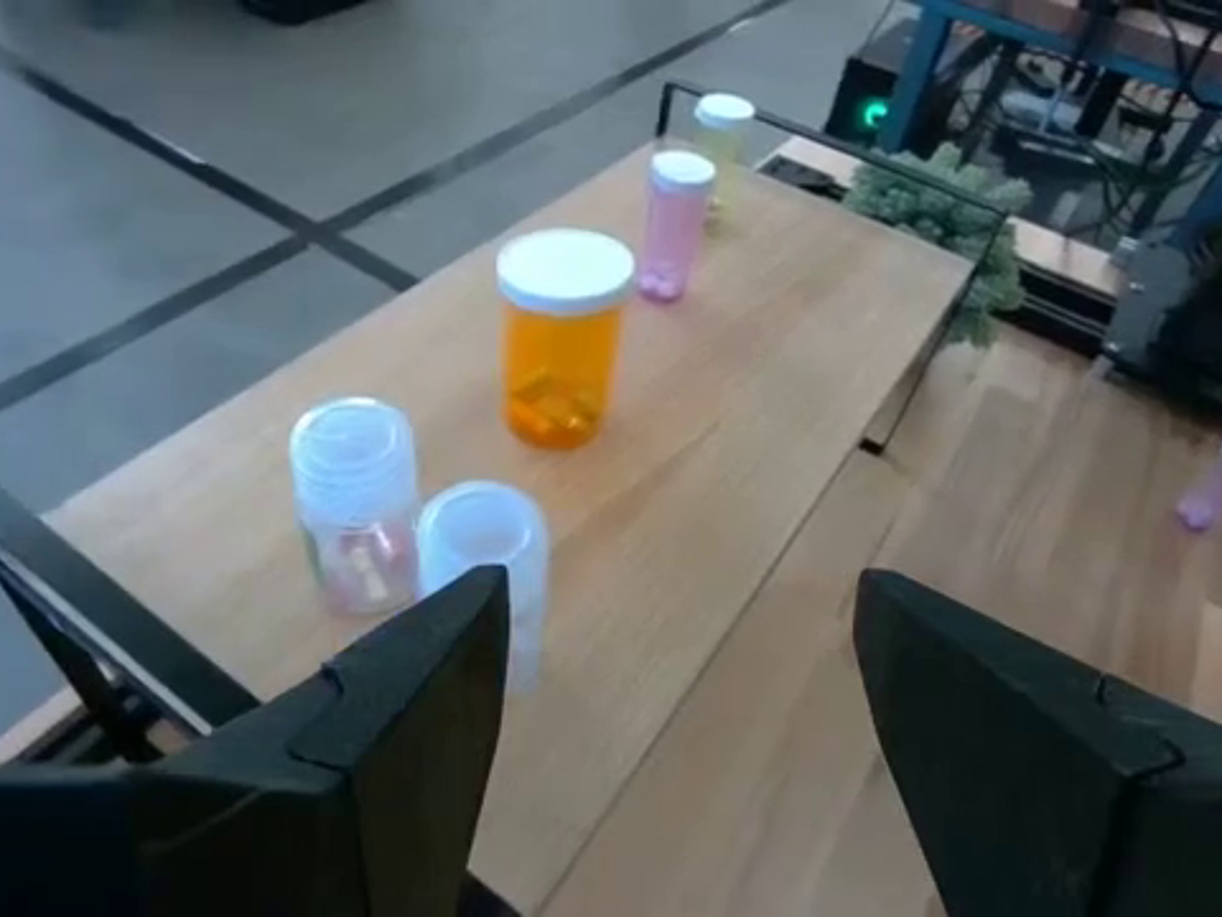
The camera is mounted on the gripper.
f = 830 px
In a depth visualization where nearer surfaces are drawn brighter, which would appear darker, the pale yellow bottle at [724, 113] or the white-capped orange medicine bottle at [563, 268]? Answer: the pale yellow bottle
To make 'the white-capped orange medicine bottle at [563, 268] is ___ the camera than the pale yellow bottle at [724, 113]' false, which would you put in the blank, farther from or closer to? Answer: farther from
